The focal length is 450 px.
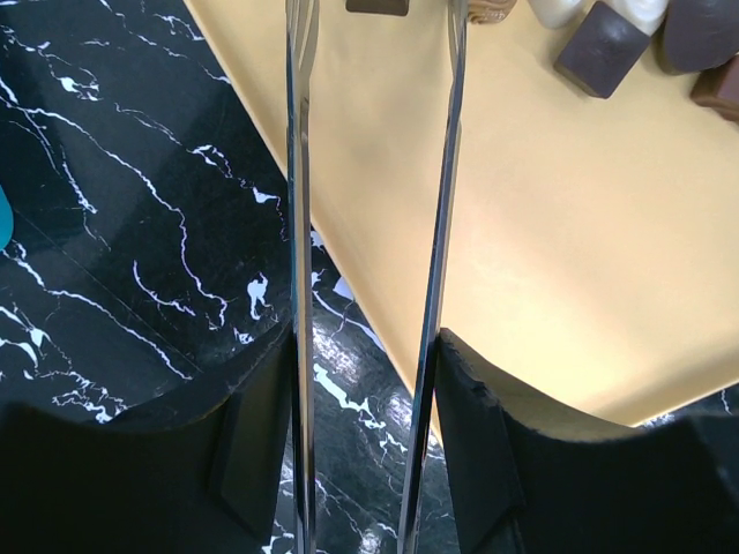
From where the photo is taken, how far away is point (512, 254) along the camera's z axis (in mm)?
211

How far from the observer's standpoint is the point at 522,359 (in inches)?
8.73

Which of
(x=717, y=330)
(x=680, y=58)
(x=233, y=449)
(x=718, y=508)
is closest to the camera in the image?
(x=718, y=508)

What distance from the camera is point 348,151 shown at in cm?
20.6

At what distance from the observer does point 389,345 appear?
215mm

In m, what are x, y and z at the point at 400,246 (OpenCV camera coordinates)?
(0.014, -0.016, 0.214)

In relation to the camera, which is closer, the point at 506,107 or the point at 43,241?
the point at 506,107

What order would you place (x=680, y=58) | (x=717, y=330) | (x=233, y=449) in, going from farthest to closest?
(x=717, y=330) > (x=680, y=58) > (x=233, y=449)

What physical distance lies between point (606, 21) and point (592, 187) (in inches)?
2.61

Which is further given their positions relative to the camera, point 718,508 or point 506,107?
point 506,107

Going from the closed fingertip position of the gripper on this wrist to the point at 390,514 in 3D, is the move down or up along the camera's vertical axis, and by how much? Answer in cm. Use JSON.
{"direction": "down", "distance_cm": 11.0}

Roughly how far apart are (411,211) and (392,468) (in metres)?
0.138

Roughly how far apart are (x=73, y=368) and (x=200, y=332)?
0.251ft

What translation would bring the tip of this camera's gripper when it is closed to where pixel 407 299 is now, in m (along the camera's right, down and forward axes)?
(0.019, -0.010, 0.069)

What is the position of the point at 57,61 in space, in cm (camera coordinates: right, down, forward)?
(-14.7, -10.3, 20.9)

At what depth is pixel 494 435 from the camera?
0.259 feet

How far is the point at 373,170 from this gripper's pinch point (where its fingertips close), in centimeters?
9.1

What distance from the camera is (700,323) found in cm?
21.3

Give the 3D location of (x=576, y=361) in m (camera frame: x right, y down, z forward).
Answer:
(0.101, 0.040, 0.220)

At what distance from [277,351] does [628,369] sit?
0.603 feet

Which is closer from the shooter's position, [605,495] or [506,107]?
[605,495]

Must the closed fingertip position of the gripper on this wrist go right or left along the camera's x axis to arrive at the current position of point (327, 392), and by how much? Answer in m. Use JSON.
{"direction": "left", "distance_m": 0.021}

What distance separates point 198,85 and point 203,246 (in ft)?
0.247

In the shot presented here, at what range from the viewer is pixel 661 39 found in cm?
18.8

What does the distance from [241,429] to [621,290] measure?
0.631 ft

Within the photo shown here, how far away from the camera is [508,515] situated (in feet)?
0.233

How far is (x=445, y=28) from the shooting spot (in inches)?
7.58
